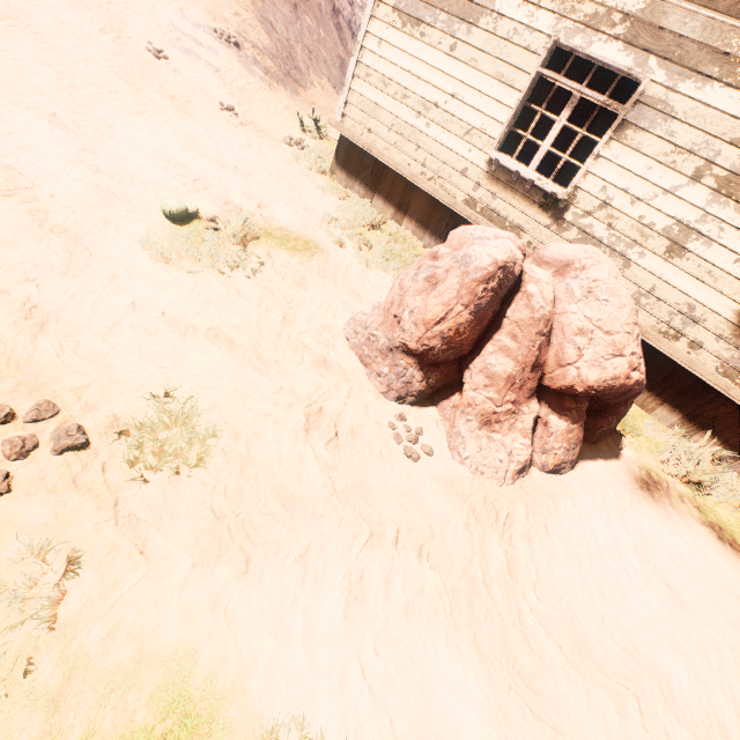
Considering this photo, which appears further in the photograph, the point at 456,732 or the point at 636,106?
the point at 636,106

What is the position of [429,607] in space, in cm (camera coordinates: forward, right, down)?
(248, 40, 160)

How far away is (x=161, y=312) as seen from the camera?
3.46 metres

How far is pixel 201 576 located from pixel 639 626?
3.40 meters

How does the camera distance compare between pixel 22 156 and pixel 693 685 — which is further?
pixel 22 156

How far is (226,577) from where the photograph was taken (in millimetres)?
2180

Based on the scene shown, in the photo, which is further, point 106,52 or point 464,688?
point 106,52

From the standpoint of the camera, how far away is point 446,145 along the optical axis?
6250 mm

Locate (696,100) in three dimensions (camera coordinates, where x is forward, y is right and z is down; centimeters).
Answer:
(433, 382, -316)

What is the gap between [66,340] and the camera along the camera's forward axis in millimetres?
2879

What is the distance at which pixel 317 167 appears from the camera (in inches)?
313

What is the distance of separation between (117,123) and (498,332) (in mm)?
6923

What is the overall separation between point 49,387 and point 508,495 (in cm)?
379

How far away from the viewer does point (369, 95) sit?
6832 millimetres

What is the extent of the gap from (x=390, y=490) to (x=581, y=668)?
1.78 meters

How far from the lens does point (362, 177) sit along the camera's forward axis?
7621 millimetres

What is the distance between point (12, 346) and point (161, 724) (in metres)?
2.61

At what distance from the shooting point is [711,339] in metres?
4.93

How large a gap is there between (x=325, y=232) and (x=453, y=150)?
2576mm

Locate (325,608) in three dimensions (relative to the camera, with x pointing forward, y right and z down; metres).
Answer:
(2.26, -0.27, 1.46)

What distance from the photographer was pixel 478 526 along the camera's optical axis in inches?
123

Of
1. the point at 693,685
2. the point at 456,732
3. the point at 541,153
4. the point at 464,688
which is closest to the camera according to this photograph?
the point at 456,732

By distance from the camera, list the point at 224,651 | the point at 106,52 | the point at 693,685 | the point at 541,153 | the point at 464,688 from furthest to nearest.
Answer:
the point at 106,52
the point at 541,153
the point at 693,685
the point at 464,688
the point at 224,651
